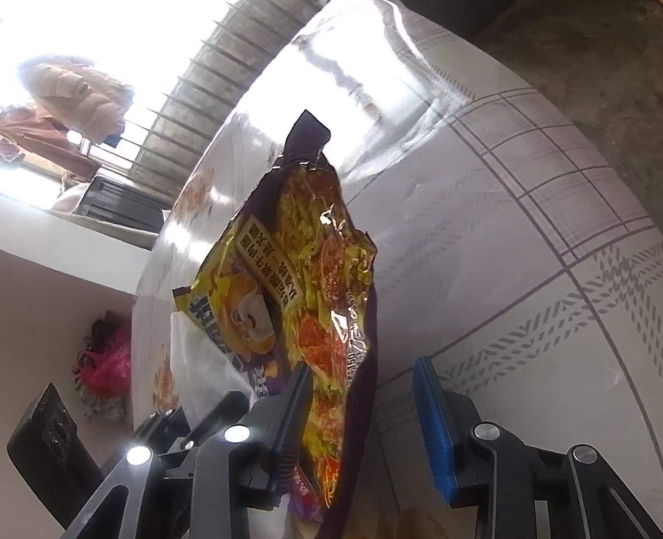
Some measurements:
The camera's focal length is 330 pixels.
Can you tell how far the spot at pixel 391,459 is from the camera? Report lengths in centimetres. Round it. 15cm
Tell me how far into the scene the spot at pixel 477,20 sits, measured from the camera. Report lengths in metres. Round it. 0.76m
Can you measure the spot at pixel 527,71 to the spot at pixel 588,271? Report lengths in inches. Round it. 33in
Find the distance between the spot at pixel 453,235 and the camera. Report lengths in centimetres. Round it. 16cm
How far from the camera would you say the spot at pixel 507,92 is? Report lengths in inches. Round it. 7in
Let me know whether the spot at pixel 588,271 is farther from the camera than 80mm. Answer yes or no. yes
